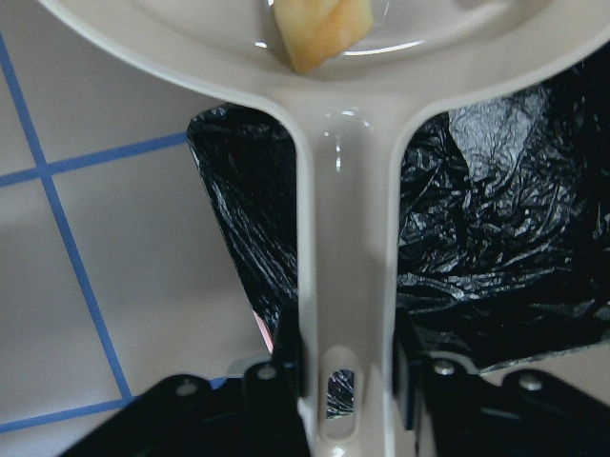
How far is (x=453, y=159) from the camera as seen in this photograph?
14.37 inches

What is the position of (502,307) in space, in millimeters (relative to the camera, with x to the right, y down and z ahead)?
(155, 65, 363)

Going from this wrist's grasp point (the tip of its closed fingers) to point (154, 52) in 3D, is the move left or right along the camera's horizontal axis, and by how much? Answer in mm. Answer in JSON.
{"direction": "left", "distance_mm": 65}

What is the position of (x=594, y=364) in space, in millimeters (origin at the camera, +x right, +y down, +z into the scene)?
(274, 133, 432)

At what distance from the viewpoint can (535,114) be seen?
14.18 inches

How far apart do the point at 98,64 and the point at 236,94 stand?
292 mm

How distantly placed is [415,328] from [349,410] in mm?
131

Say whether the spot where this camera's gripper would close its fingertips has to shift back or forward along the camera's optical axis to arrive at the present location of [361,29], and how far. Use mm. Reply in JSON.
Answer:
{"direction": "forward", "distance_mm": 22}

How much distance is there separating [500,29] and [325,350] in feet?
0.48

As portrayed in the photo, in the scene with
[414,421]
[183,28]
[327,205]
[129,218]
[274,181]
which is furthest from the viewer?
[129,218]

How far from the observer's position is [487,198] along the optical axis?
0.37 meters

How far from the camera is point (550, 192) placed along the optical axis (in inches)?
14.59

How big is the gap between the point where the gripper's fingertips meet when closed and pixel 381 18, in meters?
0.13

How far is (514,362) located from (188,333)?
283 mm

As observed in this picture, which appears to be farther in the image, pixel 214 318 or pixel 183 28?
pixel 214 318

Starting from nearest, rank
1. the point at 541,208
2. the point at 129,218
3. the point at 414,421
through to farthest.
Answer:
the point at 414,421
the point at 541,208
the point at 129,218

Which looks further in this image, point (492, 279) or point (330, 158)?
point (492, 279)

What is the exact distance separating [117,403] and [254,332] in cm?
15.6

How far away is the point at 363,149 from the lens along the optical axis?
0.491ft

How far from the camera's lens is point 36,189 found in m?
0.40

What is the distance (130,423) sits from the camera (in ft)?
0.30

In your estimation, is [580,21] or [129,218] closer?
[580,21]

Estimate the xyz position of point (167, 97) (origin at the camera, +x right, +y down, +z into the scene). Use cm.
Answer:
(-12.5, -11.1, 38.0)

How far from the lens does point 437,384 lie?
0.11 m

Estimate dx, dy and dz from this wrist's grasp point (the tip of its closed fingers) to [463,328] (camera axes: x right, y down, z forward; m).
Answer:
(0.109, 0.043, 0.197)

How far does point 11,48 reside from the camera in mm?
372

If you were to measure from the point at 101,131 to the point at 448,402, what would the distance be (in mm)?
378
